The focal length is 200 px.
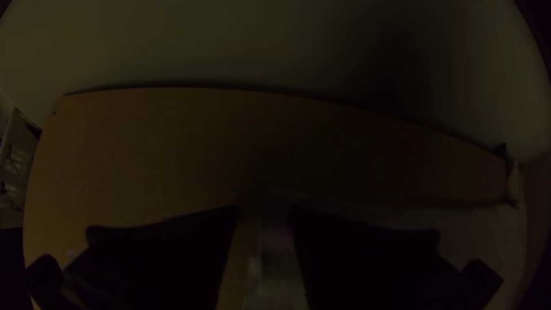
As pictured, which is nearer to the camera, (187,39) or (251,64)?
(187,39)

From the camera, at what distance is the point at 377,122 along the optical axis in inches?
5.55

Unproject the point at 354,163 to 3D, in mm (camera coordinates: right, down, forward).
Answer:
(64, 5, 129)

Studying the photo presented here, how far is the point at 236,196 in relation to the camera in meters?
0.117

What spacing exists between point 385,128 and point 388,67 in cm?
5.1

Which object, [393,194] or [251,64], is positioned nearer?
[393,194]

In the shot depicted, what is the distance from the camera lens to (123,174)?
0.122 meters

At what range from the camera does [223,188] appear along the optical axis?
12.2 centimetres

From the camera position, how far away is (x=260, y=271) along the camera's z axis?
92 millimetres

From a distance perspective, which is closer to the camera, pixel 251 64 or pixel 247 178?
pixel 247 178

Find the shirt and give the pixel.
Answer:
(278, 282)

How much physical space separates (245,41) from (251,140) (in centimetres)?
7.2

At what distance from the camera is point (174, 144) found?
13.1 cm

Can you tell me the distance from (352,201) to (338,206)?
0.44 inches

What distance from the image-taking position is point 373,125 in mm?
140

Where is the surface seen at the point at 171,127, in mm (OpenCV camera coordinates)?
(-68, -22, 135)

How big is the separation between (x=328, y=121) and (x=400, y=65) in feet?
0.265

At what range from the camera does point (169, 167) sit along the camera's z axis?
4.93 inches
